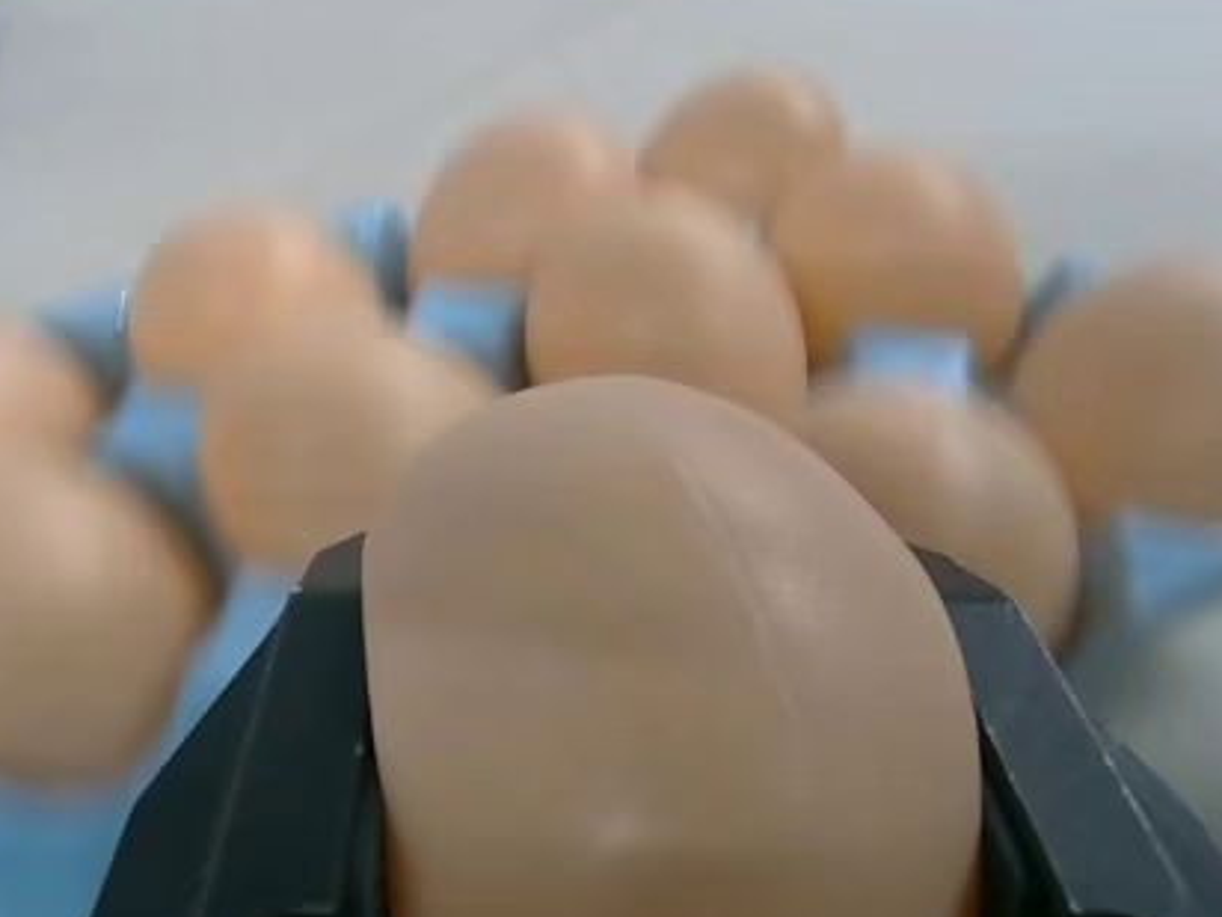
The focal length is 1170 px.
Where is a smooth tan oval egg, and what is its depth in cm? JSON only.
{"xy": [668, 687], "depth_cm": 6.3}
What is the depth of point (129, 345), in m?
0.179
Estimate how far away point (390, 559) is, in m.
0.073
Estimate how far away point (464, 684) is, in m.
0.066
